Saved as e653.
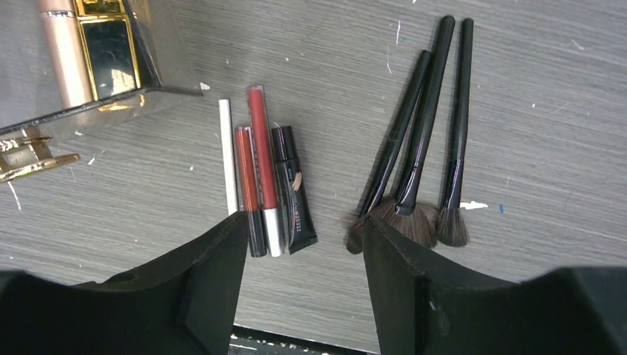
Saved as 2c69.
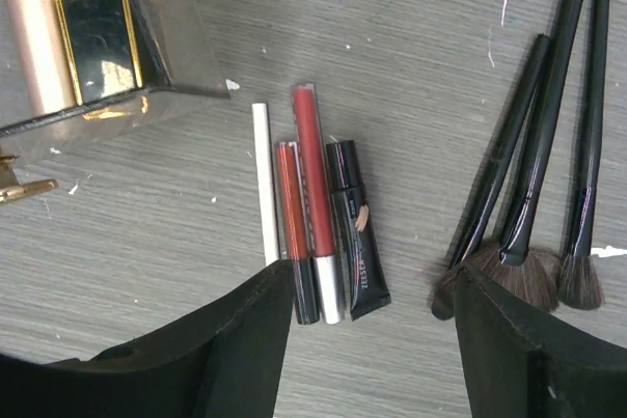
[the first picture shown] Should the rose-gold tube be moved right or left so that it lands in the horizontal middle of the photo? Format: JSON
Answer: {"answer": "right"}
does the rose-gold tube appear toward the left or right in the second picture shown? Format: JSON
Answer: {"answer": "left"}
